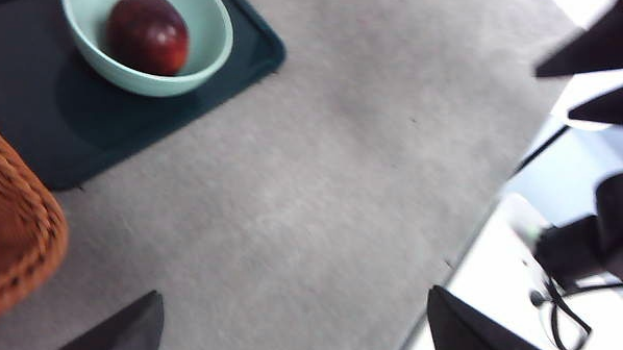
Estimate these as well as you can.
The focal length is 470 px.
For the apple versus the brown wicker basket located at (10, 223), the item nearer the tool tip is the brown wicker basket.
